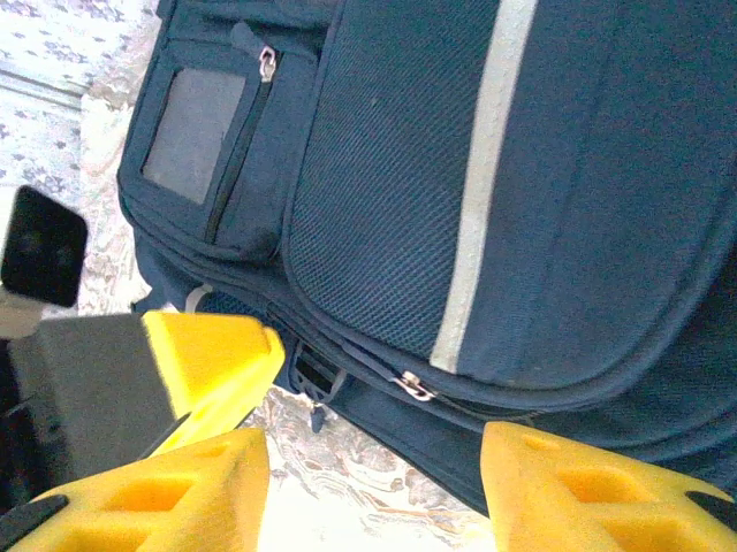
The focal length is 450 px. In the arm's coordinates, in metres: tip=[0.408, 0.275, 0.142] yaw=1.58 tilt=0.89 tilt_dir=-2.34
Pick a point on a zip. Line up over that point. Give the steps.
Zip: pixel (270, 56)
Where the gripper would land: (499, 411)
Error right in the picture ≈ -0.111 m
Error up in the picture ≈ 0.165 m
Picture right, in the arm's axes = (cos(yaw), sin(yaw)) = (cos(1.58), sin(1.58)) = (-0.009, 1.000)
Picture up, in the arm's axes = (-sin(yaw), cos(yaw)) = (-1.000, -0.009)
Move = error right * picture right + error up * picture up = -0.111 * (-0.009, 1.000) + 0.165 * (-1.000, -0.009) = (-0.164, -0.112) m
New position = tip + move = (0.408, 0.275) + (-0.164, -0.112) = (0.244, 0.163) m
Distance to move = sqrt((-0.164)^2 + (-0.112)^2) = 0.199 m
Lined up before moving (within 0.02 m)? 0.199 >= 0.02, so no
